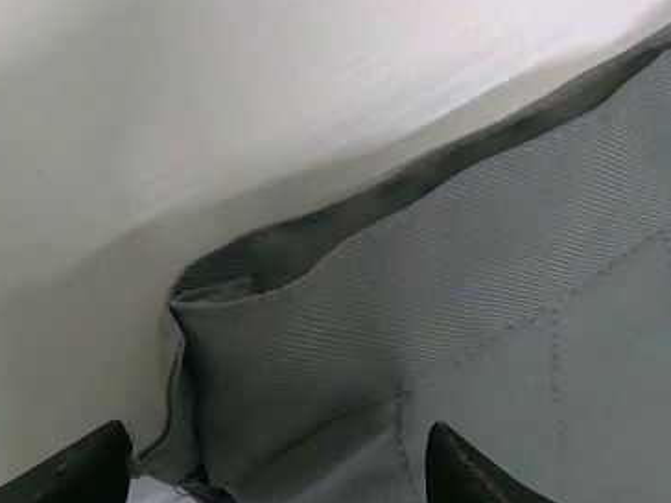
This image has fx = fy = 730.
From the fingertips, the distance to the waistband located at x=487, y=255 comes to 0.062 m.
